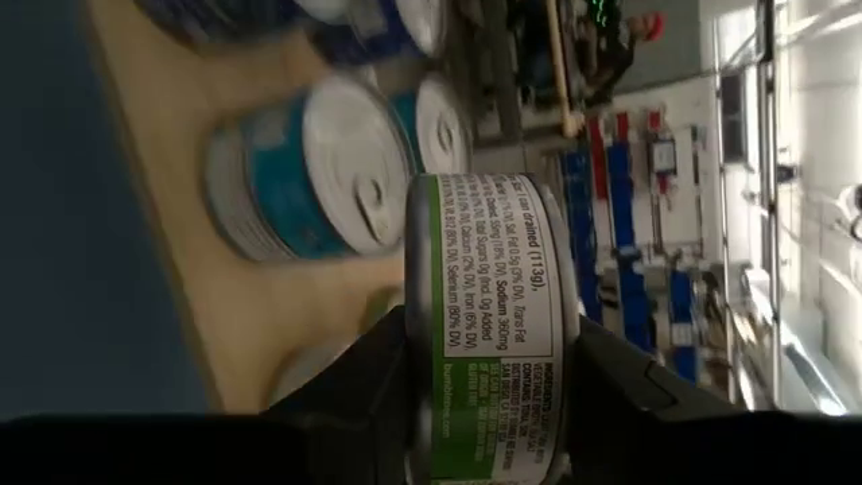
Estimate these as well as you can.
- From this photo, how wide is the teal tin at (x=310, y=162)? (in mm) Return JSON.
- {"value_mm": 67}
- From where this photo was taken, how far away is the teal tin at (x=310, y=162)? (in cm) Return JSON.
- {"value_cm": 16.8}
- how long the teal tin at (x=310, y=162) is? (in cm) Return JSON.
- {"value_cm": 10.0}
